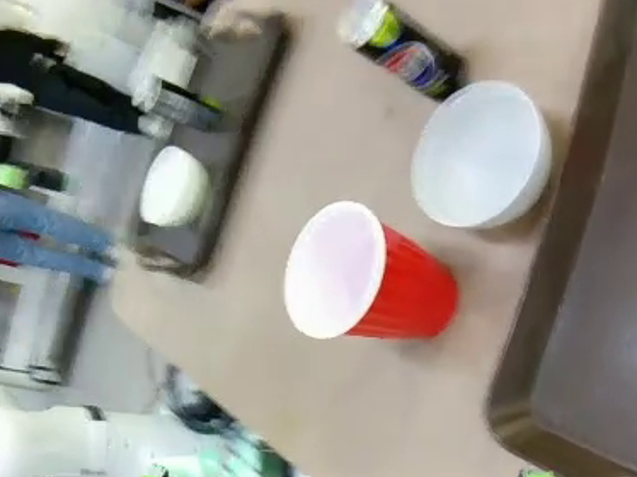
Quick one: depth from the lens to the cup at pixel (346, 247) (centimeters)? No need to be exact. 46 cm.
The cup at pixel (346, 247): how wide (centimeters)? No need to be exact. 9 cm.
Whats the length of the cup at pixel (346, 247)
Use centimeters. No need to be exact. 12 cm.
